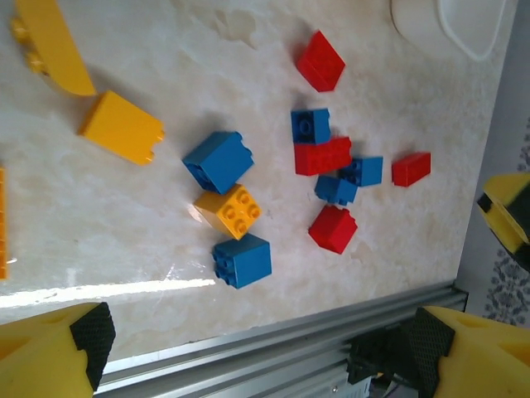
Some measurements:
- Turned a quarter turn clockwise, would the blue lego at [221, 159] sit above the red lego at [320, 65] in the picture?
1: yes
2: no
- 1: yes
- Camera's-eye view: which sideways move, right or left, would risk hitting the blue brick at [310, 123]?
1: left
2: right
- 2: right
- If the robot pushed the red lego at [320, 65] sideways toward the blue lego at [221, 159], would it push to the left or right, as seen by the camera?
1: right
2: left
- 2: left
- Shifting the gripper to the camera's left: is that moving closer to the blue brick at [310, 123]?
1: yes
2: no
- 2: no
